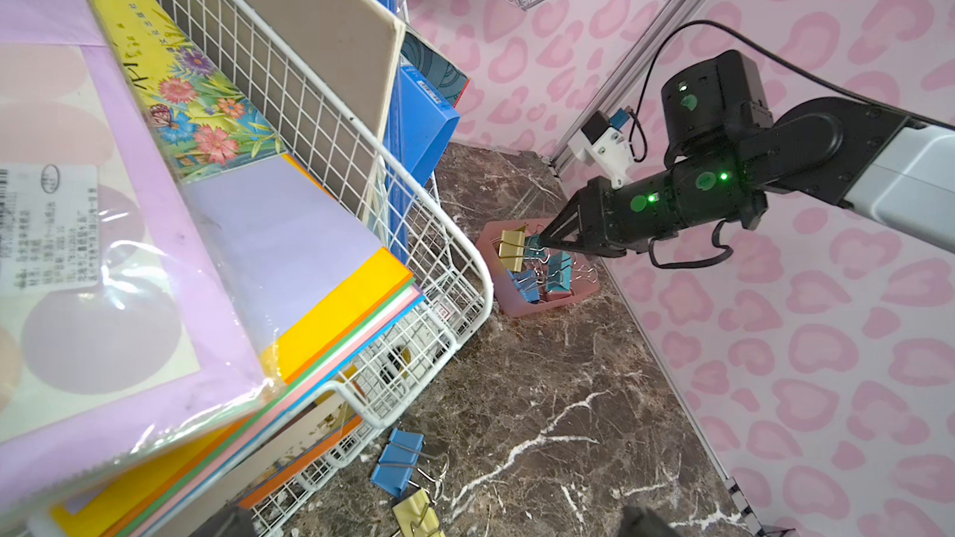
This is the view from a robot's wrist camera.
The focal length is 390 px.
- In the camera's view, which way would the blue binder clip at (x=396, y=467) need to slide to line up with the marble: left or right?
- Right
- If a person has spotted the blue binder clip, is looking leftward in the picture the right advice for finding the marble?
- No
